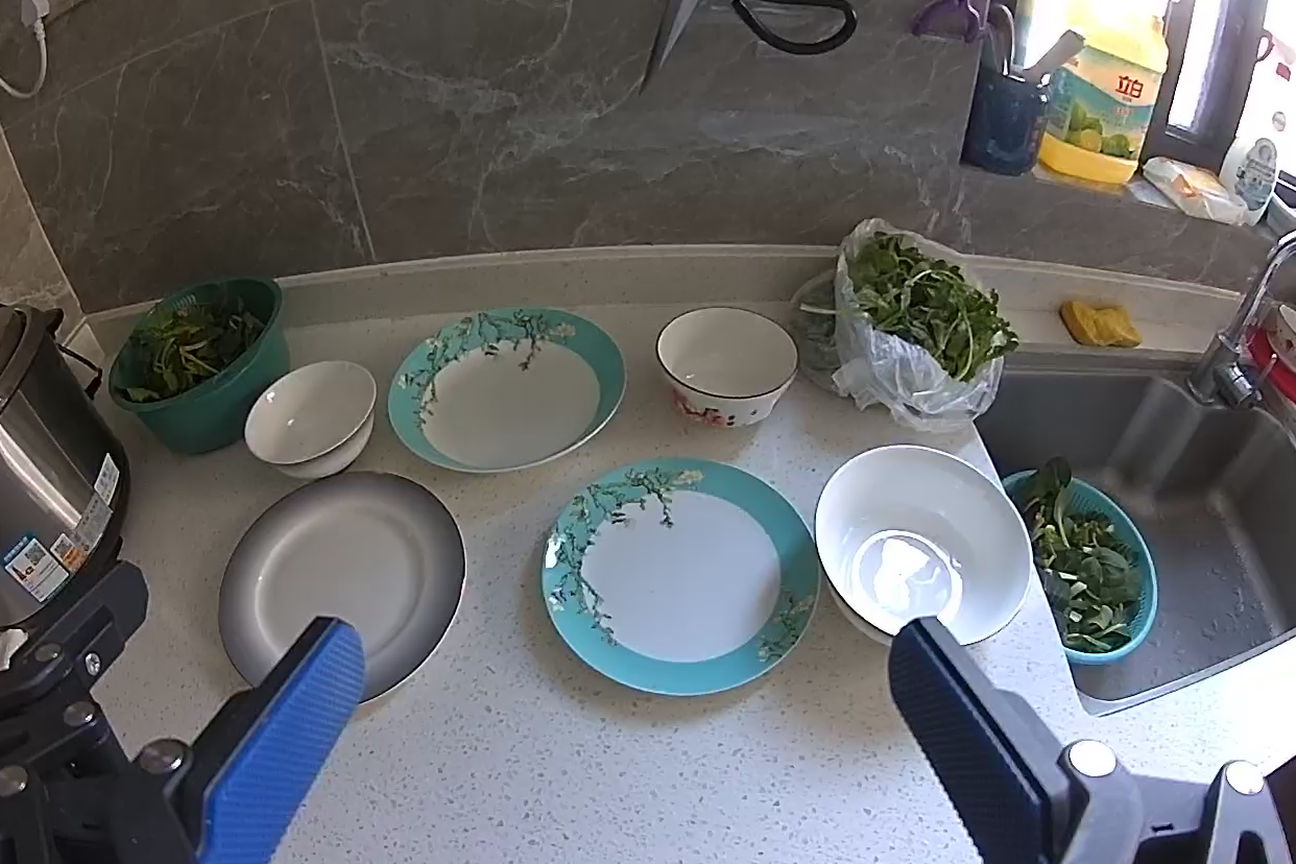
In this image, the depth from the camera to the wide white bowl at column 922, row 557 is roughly 42.5 centimetres.
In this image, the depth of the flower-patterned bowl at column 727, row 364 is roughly 53.5 centimetres.
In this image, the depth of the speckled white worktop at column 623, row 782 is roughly 33.1 centimetres.
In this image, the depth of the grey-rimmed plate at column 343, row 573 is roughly 42.6 centimetres.
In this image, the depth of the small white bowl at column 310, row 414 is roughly 50.0 centimetres.
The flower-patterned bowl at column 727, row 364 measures 11.2 centimetres across.
